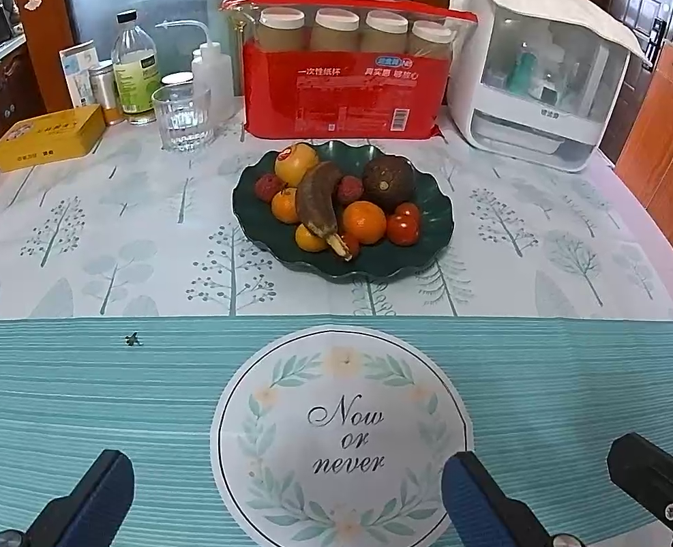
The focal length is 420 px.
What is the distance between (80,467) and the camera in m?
0.250

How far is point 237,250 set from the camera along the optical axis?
16.57 inches

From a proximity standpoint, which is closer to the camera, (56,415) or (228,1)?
(56,415)

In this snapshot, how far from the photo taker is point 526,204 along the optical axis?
54.3 cm

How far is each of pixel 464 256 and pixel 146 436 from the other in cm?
36.3

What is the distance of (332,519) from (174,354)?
18.7 cm

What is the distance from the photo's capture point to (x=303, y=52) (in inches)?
18.68

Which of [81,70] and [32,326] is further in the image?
[81,70]

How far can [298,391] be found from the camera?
32.0 centimetres

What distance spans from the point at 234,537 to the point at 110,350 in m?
0.195

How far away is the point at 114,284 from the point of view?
376 millimetres

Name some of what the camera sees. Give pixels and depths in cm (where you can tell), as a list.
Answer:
- glass (183, 119)
- avocado (386, 180): 43.5 cm
- white cabinet box (537, 79): 54.0 cm
- dark green scalloped plate (421, 262): 40.2 cm
- yellow tin (49, 136): 51.2 cm
- brown overripe banana (320, 201): 38.5 cm

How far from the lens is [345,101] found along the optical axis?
1.802ft

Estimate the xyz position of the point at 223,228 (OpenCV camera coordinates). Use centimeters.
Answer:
(-12.1, -5.0, 44.2)

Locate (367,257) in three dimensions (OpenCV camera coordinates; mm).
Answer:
(32, -16, 423)

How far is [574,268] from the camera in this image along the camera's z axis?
468 millimetres

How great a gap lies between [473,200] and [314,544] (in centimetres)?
44.6

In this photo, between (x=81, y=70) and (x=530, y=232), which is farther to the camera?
(x=81, y=70)
